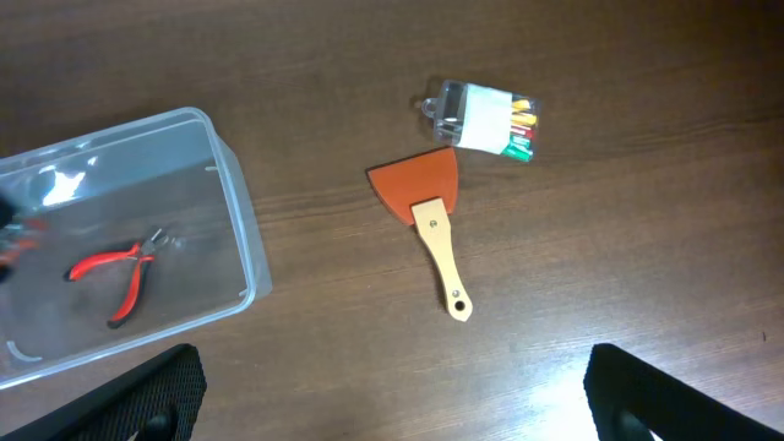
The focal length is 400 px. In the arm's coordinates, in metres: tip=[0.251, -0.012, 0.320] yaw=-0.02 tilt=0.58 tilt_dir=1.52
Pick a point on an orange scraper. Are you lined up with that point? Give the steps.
Orange scraper: pixel (414, 183)
Going straight down, the gripper lands at: (383, 300)
Offset right in the picture ≈ 0.032 m
Offset up in the picture ≈ 0.126 m
Picture right, in the arm's axes = (cos(yaw), sin(yaw)) = (cos(-0.02), sin(-0.02)) = (1.000, -0.020)
Picture up, in the arm's axes = (-sin(yaw), cos(yaw)) = (0.020, 1.000)
Move = offset right × picture right + offset up × picture up = 0.032 × (1.000, -0.020) + 0.126 × (0.020, 1.000) = (0.035, 0.125) m
New position = tip + move = (0.251, -0.012) + (0.035, 0.125) = (0.286, 0.113) m
Length of the move = √(0.035² + 0.125²) = 0.130 m
Lined up (within 0.02 m)? 0.130 ≥ 0.02, so no
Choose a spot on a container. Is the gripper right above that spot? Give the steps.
Container: pixel (142, 177)
Going straight down, the gripper lands at: (383, 300)
Offset right in the picture ≈ -0.267 m
Offset up in the picture ≈ 0.133 m
Picture right, in the arm's axes = (cos(yaw), sin(yaw)) = (cos(-0.02), sin(-0.02)) = (1.000, -0.020)
Picture up, in the arm's axes = (-sin(yaw), cos(yaw)) = (0.020, 1.000)
Move = offset right × picture right + offset up × picture up = -0.267 × (1.000, -0.020) + 0.133 × (0.020, 1.000) = (-0.264, 0.138) m
New position = tip + move = (0.251, -0.012) + (-0.264, 0.138) = (-0.013, 0.126) m
Length of the move = √((-0.264)² + 0.138²) = 0.298 m
Lined up (within 0.02 m)? 0.298 ≥ 0.02, so no
